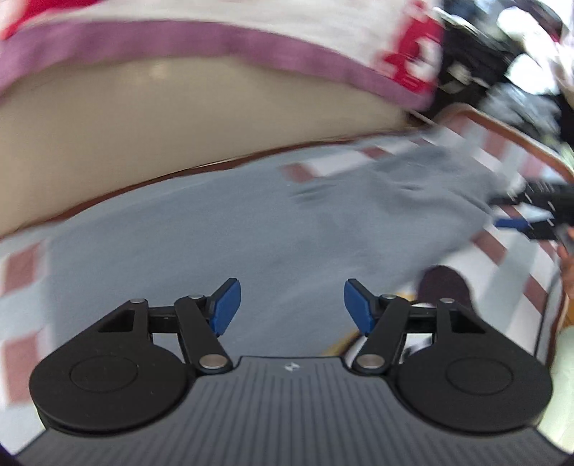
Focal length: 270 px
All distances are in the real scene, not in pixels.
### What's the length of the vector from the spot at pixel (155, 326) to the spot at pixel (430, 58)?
734 mm

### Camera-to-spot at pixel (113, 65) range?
216 mm

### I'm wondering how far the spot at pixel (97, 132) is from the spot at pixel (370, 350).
363 mm

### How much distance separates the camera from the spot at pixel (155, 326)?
89 mm

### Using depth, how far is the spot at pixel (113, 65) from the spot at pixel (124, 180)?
163 mm

